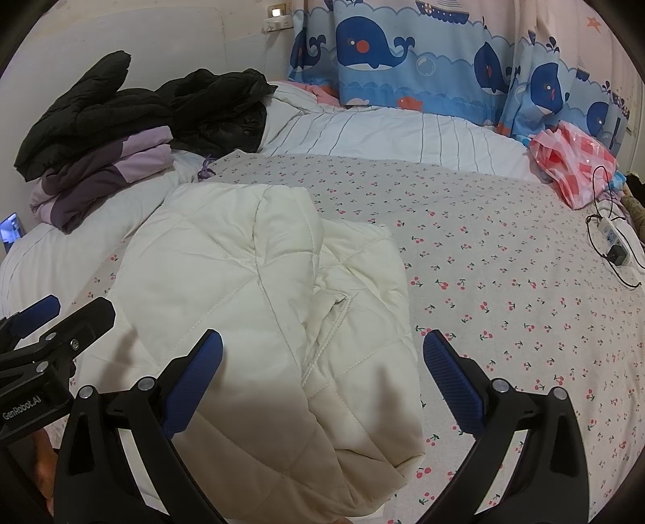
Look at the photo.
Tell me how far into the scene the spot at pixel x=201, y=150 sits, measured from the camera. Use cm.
The depth is 59.0 centimetres.
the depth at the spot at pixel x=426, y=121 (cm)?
It's about 66.6 centimetres away.
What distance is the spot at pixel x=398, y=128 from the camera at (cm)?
The depth is 64.4 centimetres.
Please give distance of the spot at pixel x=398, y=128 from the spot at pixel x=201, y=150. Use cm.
~57.8 centimetres
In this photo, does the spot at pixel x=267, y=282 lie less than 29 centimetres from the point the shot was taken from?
yes
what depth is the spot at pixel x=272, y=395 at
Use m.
0.121 metres, roughly.
